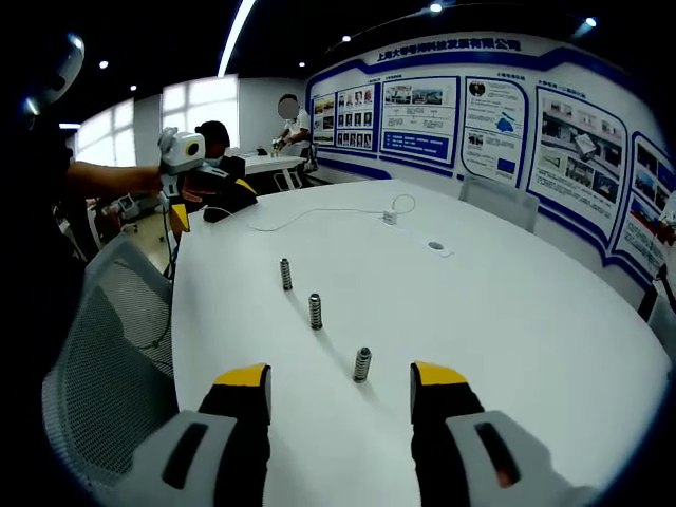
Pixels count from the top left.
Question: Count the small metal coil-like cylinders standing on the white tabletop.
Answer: Three

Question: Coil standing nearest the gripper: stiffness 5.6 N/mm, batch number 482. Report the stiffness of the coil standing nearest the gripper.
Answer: 5.6 N/mm

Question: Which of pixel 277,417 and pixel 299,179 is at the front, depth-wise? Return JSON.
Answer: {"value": "pixel 277,417"}

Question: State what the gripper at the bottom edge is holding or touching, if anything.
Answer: Nothing

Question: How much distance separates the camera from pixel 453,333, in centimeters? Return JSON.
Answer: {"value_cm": 29.5}

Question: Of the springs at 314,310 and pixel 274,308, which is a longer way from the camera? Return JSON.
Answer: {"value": "pixel 274,308"}

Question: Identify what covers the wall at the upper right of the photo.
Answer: It is a row of blue-bordered display panels with text and pictures.

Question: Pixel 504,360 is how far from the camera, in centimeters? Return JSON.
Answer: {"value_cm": 23.9}

